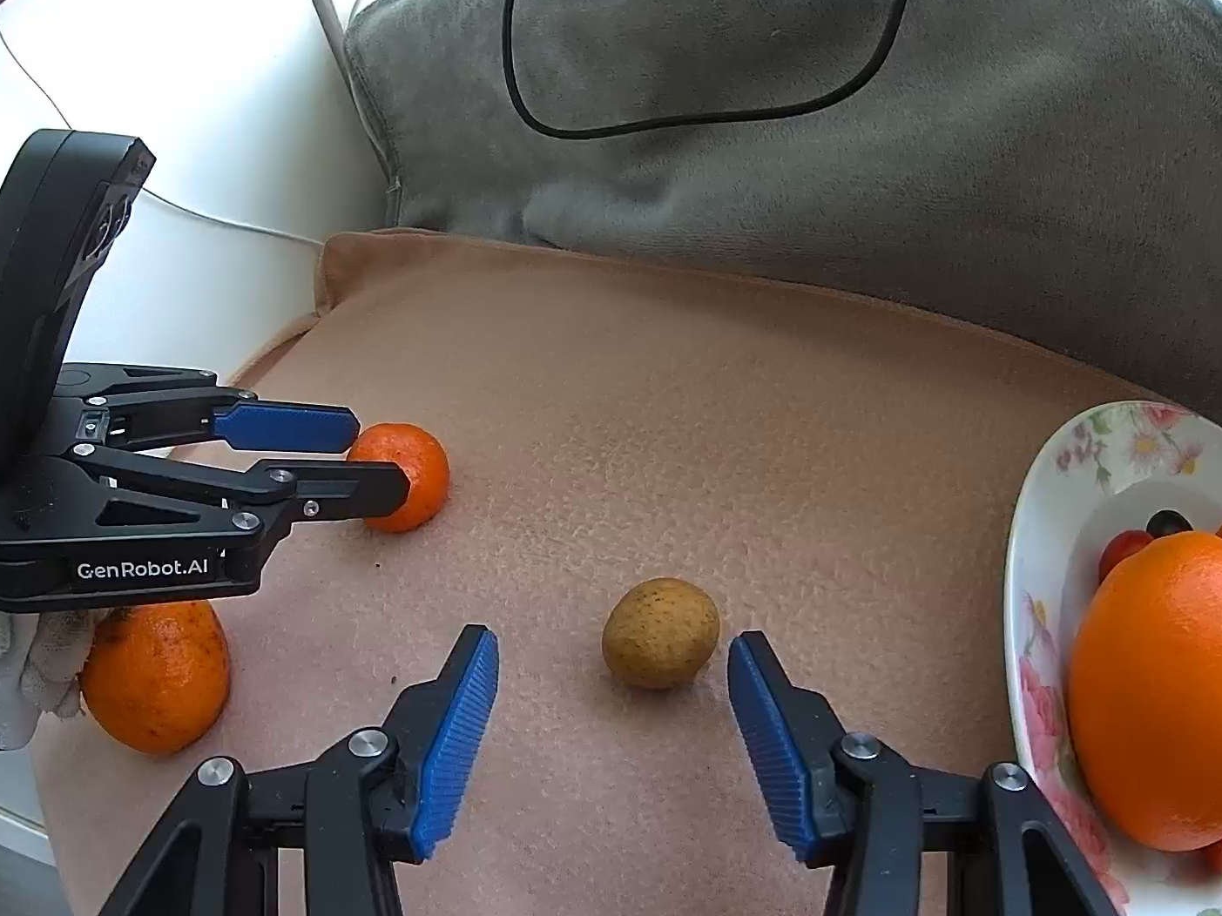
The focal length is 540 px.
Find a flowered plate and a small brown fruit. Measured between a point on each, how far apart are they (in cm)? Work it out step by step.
Flowered plate: at (1066, 478), depth ≈ 11.3 cm
Small brown fruit: at (661, 632), depth ≈ 12.3 cm
Offset across the image ≈ 12.6 cm
Depth offset = 12.3 - 11.3 = 1.0 cm
Total distance = √(offset across the image² + depth offset²) = √(12.6² + 1.0²) = 12.6 cm
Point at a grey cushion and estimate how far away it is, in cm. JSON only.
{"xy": [866, 130], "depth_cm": 13.2}
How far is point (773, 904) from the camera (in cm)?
9.5
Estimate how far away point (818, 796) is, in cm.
6.5
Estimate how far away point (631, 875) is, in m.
0.107
